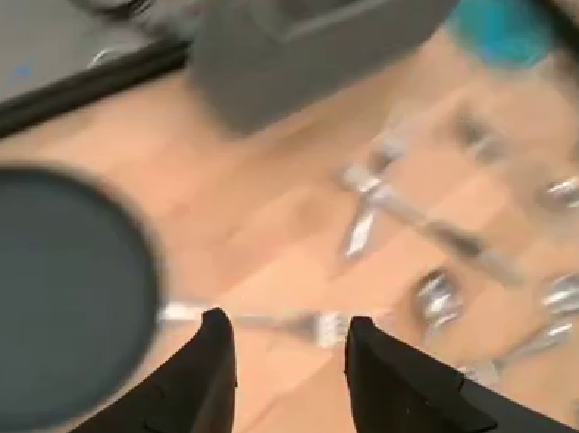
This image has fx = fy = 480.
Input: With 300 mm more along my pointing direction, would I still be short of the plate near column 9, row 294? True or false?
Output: false
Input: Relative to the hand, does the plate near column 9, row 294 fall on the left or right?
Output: Left, as far as I can tell.
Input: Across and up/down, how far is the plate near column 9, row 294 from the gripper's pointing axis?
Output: Shift 170 mm to the left and 73 mm down.
